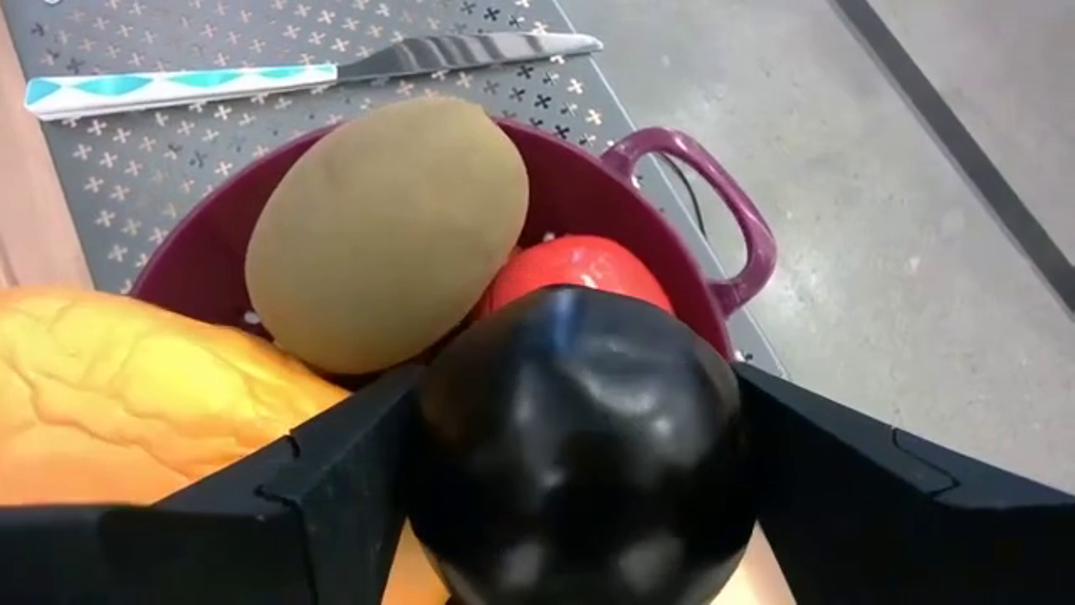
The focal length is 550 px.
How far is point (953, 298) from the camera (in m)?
1.222
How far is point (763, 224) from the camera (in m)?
0.133
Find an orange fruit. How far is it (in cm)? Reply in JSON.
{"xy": [136, 395], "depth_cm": 9.1}
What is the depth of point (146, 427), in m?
0.090
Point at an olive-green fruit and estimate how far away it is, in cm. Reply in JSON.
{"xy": [387, 227], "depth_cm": 11.1}
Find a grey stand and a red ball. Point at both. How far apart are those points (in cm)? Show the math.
Grey stand: pixel (252, 34), depth ≈ 23.0 cm
Red ball: pixel (571, 268), depth ≈ 12.6 cm
Gap in the image plane ≈ 16.5 cm
Depth gap = 23.0 - 12.6 = 10.4 cm
Straight-line distance = sqrt(gap in the image plane^2 + depth gap^2) = sqrt(16.5^2 + 10.4^2) = 19.5 cm
